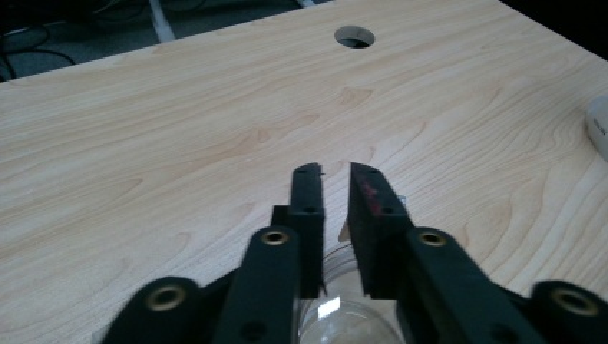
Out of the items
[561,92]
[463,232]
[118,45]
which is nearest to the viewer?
[463,232]

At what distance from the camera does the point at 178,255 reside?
21.2 centimetres

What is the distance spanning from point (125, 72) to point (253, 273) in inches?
13.08

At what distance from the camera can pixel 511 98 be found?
0.326m

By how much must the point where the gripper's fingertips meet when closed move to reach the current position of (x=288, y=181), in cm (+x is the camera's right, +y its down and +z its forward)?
(-2.2, 0.0, 13.8)

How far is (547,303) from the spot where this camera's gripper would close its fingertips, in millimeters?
70

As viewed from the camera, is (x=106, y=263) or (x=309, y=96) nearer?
(x=106, y=263)

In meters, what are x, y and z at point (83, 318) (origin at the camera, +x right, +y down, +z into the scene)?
(-0.133, 0.089, 0.187)

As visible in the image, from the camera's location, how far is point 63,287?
0.196 metres

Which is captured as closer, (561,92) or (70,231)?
(70,231)

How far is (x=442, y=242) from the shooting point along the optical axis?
70 millimetres

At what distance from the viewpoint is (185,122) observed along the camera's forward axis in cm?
28.1

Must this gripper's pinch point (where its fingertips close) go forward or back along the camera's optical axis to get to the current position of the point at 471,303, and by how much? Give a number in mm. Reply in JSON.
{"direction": "back", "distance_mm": 62}

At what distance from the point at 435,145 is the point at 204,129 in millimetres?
208

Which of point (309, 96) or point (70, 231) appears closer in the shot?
point (70, 231)

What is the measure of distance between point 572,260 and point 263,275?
0.870 feet

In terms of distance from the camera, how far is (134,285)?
0.199 m

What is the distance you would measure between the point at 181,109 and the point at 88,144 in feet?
0.268

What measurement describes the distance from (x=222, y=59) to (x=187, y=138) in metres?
0.114

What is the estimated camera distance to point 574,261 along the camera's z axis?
224 mm

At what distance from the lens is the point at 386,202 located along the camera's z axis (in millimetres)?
85

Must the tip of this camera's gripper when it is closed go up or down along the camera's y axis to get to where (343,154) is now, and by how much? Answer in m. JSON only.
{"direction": "up", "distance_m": 0.023}

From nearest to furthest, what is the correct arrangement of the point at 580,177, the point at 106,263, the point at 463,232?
the point at 106,263 → the point at 463,232 → the point at 580,177

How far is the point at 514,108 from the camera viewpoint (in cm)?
31.7

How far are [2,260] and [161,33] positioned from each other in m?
1.367

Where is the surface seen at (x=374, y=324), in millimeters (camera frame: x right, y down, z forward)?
(44, 95, 193)

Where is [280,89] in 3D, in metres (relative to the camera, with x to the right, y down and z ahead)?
(-0.024, -0.083, 0.313)
